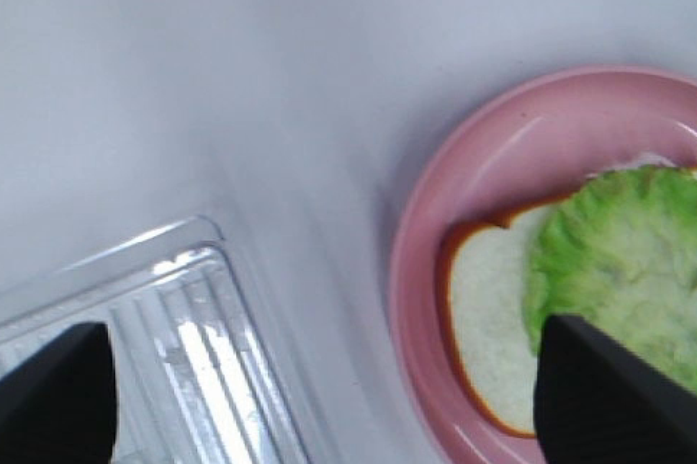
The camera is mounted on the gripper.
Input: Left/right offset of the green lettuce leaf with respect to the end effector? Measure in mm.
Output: right: 144 millimeters
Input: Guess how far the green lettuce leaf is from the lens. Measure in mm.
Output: 309 millimeters
